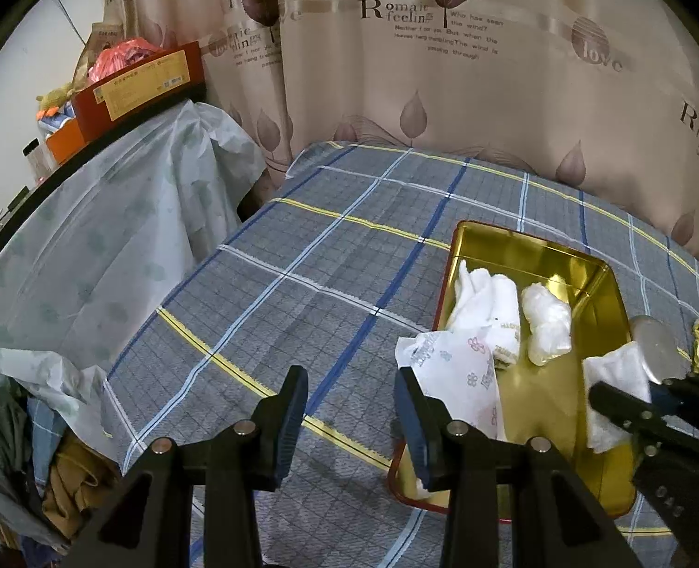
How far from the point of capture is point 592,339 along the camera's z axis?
0.194m

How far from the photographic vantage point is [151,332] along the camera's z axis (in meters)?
0.245

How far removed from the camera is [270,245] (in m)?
0.316

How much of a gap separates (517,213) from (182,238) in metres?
0.683

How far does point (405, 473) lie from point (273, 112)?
546mm

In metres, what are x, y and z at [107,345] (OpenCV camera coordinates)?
(-0.597, 0.142, 0.502)

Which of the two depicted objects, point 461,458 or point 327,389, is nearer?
point 461,458

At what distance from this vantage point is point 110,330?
19.93 inches

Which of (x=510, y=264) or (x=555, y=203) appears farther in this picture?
(x=555, y=203)

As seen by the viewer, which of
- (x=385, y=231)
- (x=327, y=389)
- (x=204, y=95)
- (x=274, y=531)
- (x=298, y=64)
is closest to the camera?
(x=274, y=531)

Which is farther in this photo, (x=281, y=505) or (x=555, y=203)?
(x=555, y=203)

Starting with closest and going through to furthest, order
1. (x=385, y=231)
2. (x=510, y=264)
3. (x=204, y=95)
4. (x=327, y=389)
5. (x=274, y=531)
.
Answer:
(x=274, y=531)
(x=327, y=389)
(x=510, y=264)
(x=385, y=231)
(x=204, y=95)

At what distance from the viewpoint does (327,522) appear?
0.132 metres

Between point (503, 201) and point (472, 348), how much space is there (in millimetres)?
272

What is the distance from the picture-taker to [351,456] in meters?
0.164

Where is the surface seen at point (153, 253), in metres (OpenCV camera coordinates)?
(-0.477, -0.080, 0.572)

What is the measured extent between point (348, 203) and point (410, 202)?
0.264 feet

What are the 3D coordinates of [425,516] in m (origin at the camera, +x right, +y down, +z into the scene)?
(0.048, 0.144, 0.129)

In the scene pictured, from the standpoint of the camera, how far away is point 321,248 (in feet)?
1.002

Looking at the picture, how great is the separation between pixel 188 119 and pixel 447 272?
0.705m

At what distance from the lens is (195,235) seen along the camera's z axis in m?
0.669

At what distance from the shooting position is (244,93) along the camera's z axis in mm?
421

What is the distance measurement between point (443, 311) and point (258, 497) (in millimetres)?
181
